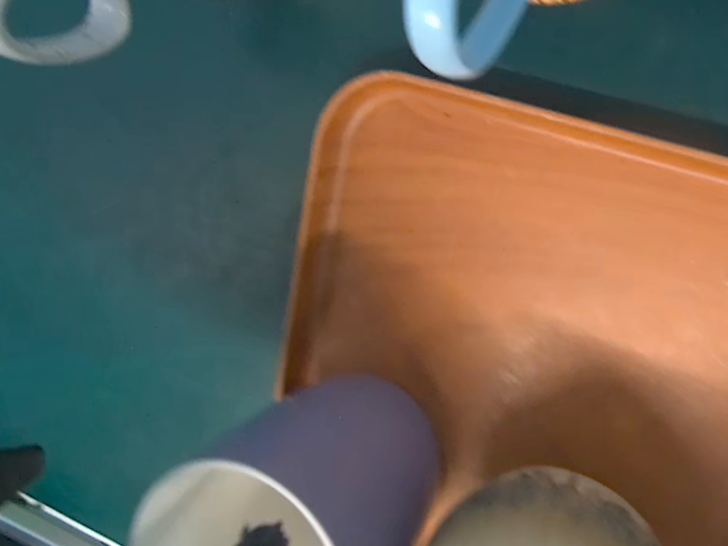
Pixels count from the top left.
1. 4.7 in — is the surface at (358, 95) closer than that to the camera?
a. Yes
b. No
b. No
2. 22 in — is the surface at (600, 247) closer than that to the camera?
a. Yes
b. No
a. Yes
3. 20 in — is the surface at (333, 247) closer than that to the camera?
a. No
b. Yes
b. Yes
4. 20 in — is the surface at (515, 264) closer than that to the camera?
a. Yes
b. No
a. Yes
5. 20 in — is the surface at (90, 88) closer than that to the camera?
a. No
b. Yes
b. Yes
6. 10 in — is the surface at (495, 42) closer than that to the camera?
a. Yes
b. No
a. Yes
